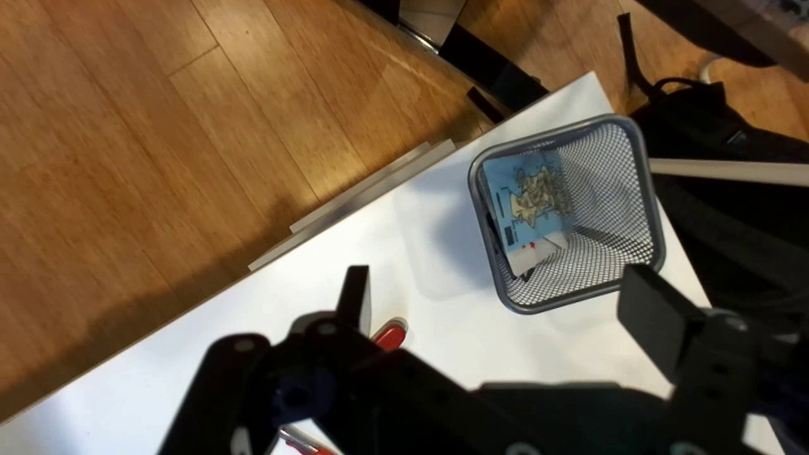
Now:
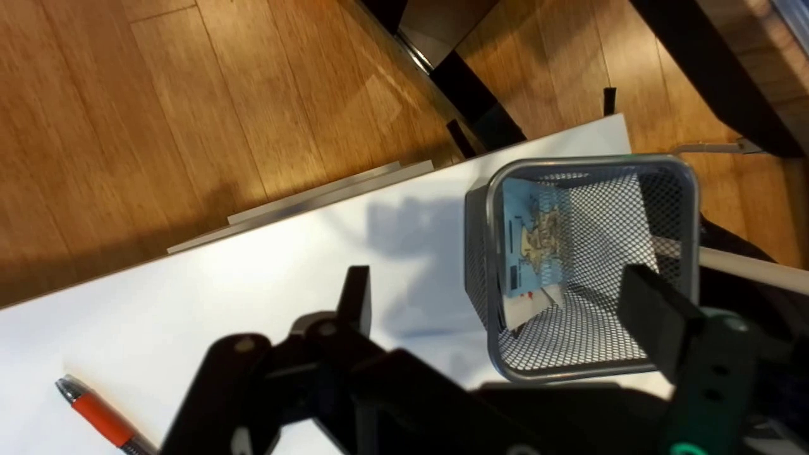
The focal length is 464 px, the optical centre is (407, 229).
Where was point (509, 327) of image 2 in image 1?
[516, 274]
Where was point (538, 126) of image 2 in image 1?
[557, 72]
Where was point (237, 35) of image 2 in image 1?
[259, 62]
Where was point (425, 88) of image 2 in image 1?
[439, 64]
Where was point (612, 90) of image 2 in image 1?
[625, 15]
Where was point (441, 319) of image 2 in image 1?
[474, 278]
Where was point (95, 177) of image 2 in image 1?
[173, 217]
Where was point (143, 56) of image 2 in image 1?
[186, 102]
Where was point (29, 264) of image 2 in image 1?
[141, 301]
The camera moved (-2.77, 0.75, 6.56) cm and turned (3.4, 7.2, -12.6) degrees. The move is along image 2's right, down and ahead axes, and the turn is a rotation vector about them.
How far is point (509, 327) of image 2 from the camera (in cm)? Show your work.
Same point in image 1: (516, 274)
Lens distortion: small
Corrected for the turn = (516, 274) rotated by (-3.4, -7.2, 12.6) degrees = (442, 317)
Shift in x = 442 - 509 = -67 px
Pixels from centre = 442 - 407 = 35 px
Depth = (focal length * move right - pixels from centre * move ahead) / shift = (464 * (-2.77) - 35 * 6.56) / (-67) = (-1285.28 - 229.6) / (-67) = -1514.88 / (-67) = 22.6 cm
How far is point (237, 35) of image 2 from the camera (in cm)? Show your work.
Same point in image 1: (259, 62)
Lens distortion: small
Corrected for the turn = (259, 62) rotated by (-3.4, -7.2, 12.6) degrees = (235, 51)
Shift in y = 51 - 35 = 16 px
Pixels from centre = 51 - 229 = -178 px
Depth = (focal length * move down - pixels from centre * move ahead) / shift = (464 * 0.75 - (-178) * 6.56) / 16 = (348 - (-1167.68)) / 16 = 1515.68 / 16 = 94.7 cm
